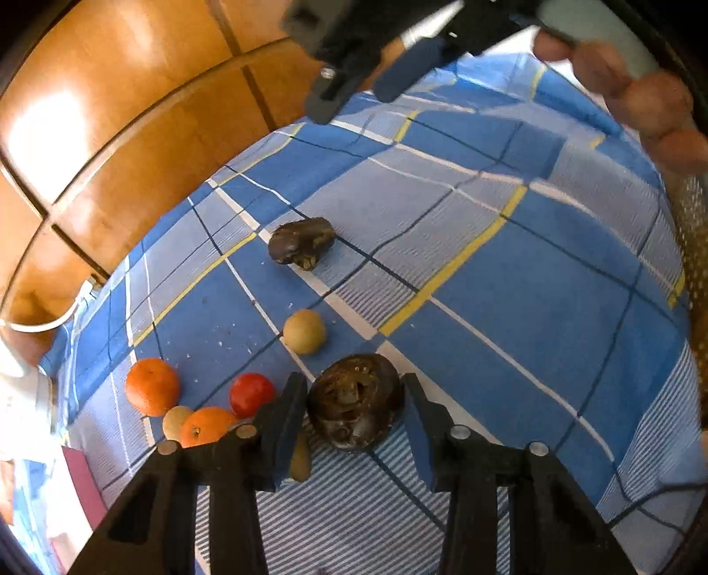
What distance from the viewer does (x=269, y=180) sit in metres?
0.28

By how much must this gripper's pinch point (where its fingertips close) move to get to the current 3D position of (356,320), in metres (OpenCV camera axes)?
(0.003, -0.028, 0.024)

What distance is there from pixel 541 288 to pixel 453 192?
10.6cm

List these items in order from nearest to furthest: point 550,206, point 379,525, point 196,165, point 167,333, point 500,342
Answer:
point 379,525 < point 500,342 < point 550,206 < point 167,333 < point 196,165

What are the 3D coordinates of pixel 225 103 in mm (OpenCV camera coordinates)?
(-199, -324, 303)

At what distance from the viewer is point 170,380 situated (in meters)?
0.15

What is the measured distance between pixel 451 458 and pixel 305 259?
0.15 metres

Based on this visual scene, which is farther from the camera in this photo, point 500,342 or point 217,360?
point 217,360

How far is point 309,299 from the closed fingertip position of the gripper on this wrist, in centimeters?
6.5

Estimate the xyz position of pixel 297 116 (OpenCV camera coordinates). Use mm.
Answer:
(-99, -348, 394)

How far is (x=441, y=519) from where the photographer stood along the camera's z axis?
8.7cm

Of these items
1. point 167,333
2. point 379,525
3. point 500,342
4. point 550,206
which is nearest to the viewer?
point 379,525

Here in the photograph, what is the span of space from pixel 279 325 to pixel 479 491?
146 mm

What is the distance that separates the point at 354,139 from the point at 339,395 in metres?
0.29

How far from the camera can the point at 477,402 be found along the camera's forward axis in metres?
0.11

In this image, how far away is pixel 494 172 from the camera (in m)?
0.19

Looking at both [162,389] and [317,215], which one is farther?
[317,215]

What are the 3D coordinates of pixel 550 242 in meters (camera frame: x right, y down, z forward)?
(0.134, -0.045, 0.145)

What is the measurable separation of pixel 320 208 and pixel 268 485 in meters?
0.21

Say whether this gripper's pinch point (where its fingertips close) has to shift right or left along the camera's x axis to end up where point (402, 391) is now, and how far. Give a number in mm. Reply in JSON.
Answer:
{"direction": "right", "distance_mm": 22}

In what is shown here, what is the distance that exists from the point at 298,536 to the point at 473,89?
0.62 meters

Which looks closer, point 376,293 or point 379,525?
point 379,525

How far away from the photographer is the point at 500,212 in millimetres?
169

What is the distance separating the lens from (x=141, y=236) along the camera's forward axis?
0.33 m

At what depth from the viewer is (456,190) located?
193mm

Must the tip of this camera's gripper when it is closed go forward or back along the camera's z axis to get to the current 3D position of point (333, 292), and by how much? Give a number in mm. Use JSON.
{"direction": "forward", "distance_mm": 40}

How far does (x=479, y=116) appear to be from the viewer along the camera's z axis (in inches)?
8.18
